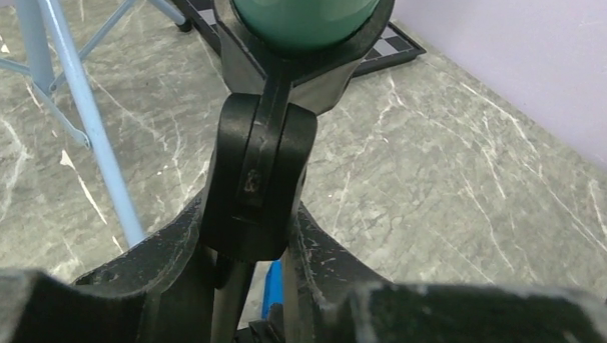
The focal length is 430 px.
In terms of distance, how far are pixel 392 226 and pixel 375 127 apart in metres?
0.150

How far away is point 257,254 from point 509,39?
70.9cm

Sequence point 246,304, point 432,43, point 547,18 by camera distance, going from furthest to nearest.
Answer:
point 432,43 → point 547,18 → point 246,304

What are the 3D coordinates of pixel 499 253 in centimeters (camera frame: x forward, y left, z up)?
(48.1, -20.8, -8.7)

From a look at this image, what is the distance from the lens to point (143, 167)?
428mm

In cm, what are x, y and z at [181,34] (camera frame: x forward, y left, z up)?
(58.5, 17.1, 19.2)

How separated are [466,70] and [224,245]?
2.447 ft

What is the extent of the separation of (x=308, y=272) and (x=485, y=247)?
0.448 meters

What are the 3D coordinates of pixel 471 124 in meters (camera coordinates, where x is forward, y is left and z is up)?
(0.622, -0.234, 0.067)

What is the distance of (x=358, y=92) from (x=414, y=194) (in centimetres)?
17.5

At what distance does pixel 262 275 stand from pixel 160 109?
0.754 feet

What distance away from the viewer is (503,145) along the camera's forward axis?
61.1cm

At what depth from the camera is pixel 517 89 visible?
707 mm

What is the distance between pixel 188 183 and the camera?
0.431 metres

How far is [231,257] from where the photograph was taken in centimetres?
10.3

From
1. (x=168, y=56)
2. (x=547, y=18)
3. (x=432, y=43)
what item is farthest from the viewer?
(x=432, y=43)

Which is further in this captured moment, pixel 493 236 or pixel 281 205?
pixel 493 236

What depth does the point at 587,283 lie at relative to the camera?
48.8cm

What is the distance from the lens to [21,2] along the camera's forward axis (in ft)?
1.028

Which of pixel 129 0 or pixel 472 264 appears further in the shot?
pixel 472 264

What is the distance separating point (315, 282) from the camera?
0.247 feet

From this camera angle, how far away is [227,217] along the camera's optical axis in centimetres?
9.9

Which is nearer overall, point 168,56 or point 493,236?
point 493,236
